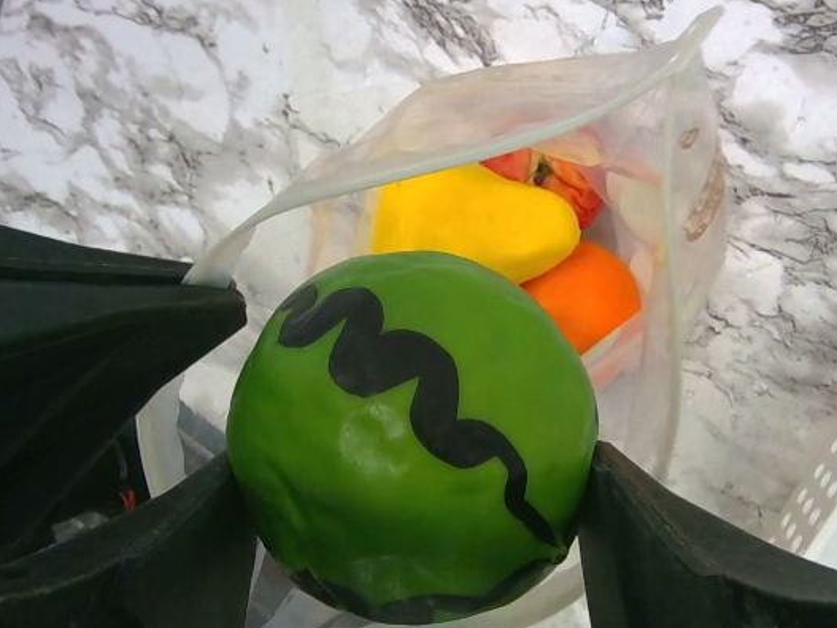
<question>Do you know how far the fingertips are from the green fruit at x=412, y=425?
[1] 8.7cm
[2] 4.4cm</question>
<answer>[2]</answer>
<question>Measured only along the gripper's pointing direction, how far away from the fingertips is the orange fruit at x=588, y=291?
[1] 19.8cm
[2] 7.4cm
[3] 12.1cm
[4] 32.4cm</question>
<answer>[3]</answer>
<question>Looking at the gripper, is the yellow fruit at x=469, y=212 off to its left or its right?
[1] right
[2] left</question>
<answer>[1]</answer>
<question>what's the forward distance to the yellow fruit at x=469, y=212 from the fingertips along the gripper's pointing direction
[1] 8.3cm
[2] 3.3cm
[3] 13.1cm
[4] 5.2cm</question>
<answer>[3]</answer>
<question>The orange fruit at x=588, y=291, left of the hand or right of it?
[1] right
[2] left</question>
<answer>[1]</answer>
